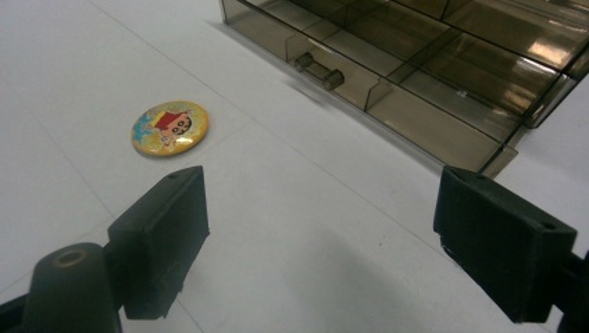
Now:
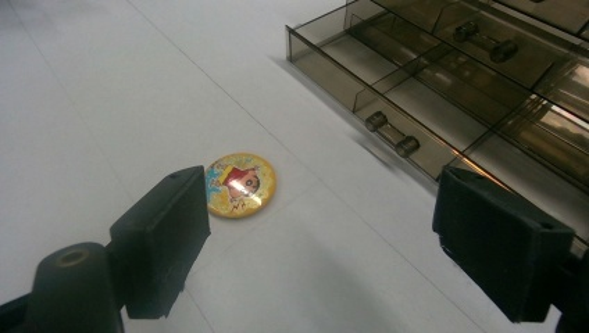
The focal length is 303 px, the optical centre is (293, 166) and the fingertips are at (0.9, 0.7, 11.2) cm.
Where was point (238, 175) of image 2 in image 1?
[171, 118]
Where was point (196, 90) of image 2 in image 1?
[131, 53]
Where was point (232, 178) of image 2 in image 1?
[164, 121]
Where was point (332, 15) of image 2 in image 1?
out of view
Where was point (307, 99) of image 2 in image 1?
[243, 54]
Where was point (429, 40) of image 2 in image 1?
out of view
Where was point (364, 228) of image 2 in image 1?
[295, 155]
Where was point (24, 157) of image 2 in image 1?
out of view
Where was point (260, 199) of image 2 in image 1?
[192, 136]
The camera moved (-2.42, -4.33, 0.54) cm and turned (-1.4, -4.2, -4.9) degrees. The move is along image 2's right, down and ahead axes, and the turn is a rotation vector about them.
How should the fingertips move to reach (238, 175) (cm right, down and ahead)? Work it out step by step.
Match in image 1: (171, 118)
Lens distortion: small
Without the rotation = (171, 118) rotated by (1.4, 4.2, 4.9) degrees = (200, 103)
Disparity in y = 103 − 175 = -72 px
Pixels from centre = 103 − 166 = -63 px
Depth = (focal length × move down − pixels from centre × move ahead) ÷ disparity = (303 × (-4.33) − (-63) × 0.54) ÷ (-72) = (-1311.99 − (-34.02)) ÷ (-72) = -1277.97 ÷ (-72) = 17.7 cm
Right of the camera = (x − centre x) × depth ÷ focal length = (238 − 293) × 17.7 ÷ 303 = -3.2 cm
Down from the camera = (y − centre y) × depth ÷ focal length = (175 − 166) × 17.7 ÷ 303 = 0.5 cm
Offset = (right, down, depth) − fingertips = (-3.2, 0.5, 17.7) − (0.9, 0.7, 11.2) = (-4.1, -0.2, 6.5) cm
Would closing now pinch that exact spot? no
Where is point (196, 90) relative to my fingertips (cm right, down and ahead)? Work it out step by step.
Match in image 1: (131, 53)
Lens distortion: small
Without the rotation = (131, 53) rotated by (1.4, 4.2, 4.9) degrees = (167, 36)
Disparity in y = 36 − 90 = -54 px
Pixels from centre = 36 − 166 = -130 px
Depth = (focal length × move down − pixels from centre × move ahead) ÷ disparity = (303 × (-4.33) − (-130) × 0.54) ÷ (-54) = (-1311.99 − (-70.2)) ÷ (-54) = -1241.79 ÷ (-54) = 23.0 cm
Right of the camera = (x − centre x) × depth ÷ focal length = (196 − 293) × 23.0 ÷ 303 = -7.4 cm
Down from the camera = (y − centre y) × depth ÷ focal length = (90 − 166) × 23.0 ÷ 303 = -5.8 cm
Offset = (right, down, depth) − fingertips = (-7.4, -5.8, 23.0) − (0.9, 0.7, 11.2) = (-8.3, -6.5, 11.8) cm
Would closing now pinch that exact spot? no
